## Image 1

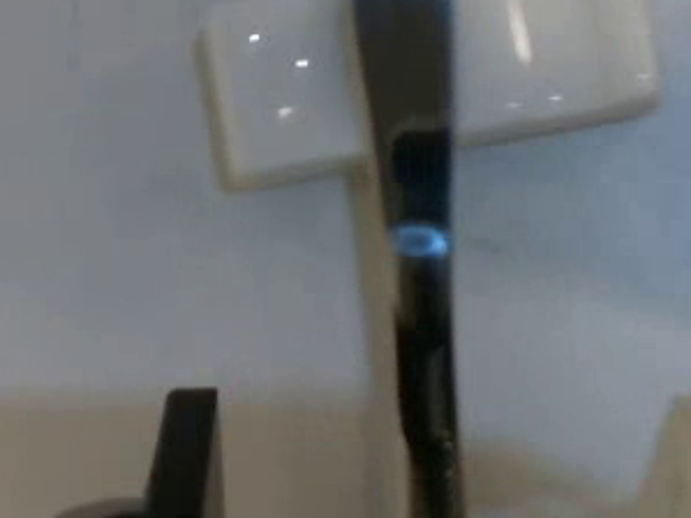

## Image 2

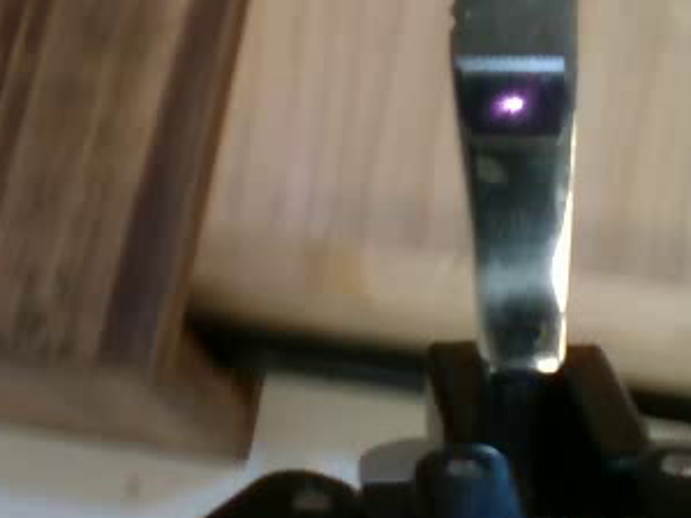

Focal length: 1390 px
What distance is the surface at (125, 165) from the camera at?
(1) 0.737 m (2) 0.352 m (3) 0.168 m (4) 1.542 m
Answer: (2) 0.352 m
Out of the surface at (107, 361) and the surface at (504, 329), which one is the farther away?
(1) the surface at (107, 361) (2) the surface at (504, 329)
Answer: (1) the surface at (107, 361)
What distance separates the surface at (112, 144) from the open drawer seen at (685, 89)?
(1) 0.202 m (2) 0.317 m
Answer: (1) 0.202 m
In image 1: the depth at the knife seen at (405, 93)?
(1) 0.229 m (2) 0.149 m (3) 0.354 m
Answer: (1) 0.229 m
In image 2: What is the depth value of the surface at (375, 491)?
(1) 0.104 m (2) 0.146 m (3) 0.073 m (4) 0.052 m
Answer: (2) 0.146 m
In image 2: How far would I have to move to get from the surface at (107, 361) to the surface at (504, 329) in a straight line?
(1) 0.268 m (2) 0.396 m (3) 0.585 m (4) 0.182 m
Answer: (4) 0.182 m
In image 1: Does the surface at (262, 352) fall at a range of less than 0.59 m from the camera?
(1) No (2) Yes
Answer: (2) Yes
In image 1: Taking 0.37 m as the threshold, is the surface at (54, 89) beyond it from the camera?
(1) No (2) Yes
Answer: (1) No
